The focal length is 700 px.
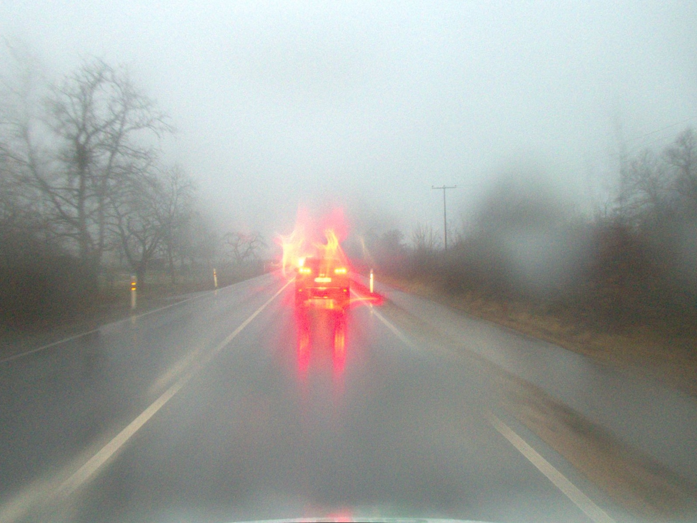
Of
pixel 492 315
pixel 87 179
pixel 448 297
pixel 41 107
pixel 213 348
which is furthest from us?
pixel 448 297

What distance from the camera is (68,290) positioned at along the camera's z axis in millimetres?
25644

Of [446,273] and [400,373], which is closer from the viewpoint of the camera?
[400,373]

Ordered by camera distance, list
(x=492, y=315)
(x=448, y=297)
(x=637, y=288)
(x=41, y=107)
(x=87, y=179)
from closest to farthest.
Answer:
(x=637, y=288)
(x=492, y=315)
(x=41, y=107)
(x=87, y=179)
(x=448, y=297)

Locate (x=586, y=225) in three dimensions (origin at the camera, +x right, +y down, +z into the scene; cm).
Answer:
(564, -81, 1677)

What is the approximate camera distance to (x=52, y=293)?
24.6 m

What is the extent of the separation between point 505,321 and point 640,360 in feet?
24.7

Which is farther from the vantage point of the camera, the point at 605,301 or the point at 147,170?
the point at 147,170

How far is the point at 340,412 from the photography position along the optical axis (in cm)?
716

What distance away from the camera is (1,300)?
20.5 metres

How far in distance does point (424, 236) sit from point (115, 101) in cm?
2286

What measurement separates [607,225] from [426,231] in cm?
2811

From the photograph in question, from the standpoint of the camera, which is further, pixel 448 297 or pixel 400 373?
pixel 448 297

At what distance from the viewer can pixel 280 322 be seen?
21077 mm

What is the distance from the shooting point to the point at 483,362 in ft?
37.6

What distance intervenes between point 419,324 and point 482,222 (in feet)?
44.5

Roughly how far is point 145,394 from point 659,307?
10789 mm

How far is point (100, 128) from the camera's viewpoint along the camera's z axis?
25364mm

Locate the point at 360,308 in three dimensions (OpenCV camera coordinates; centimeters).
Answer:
(38, 137, 2136)

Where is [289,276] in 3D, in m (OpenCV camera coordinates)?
(-1.79, 0.43, 21.41)

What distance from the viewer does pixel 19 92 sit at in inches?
1022

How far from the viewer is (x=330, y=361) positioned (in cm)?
2113

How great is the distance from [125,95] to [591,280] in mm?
18380
